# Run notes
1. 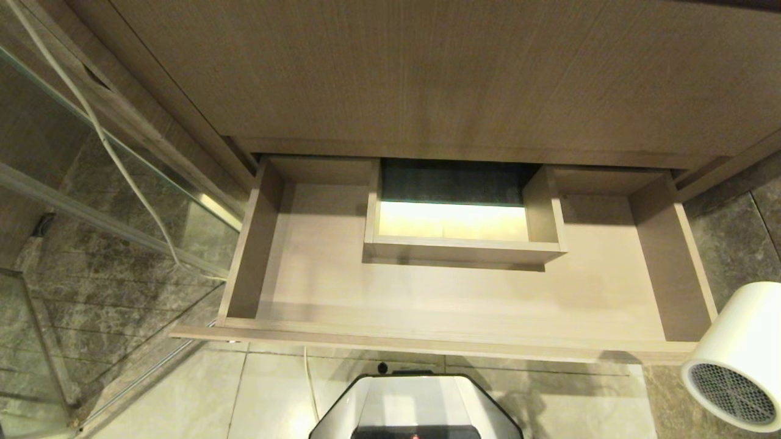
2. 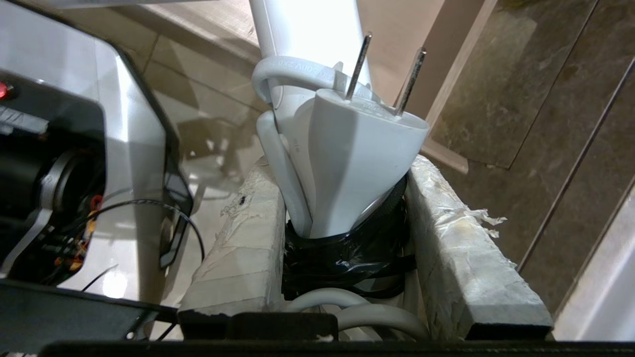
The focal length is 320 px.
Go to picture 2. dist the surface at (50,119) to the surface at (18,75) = 0.058 metres
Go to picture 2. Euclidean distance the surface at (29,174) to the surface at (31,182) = 0.010 metres
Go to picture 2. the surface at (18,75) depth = 0.393 metres
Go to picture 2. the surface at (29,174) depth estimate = 0.394 metres
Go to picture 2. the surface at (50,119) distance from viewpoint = 0.420 metres
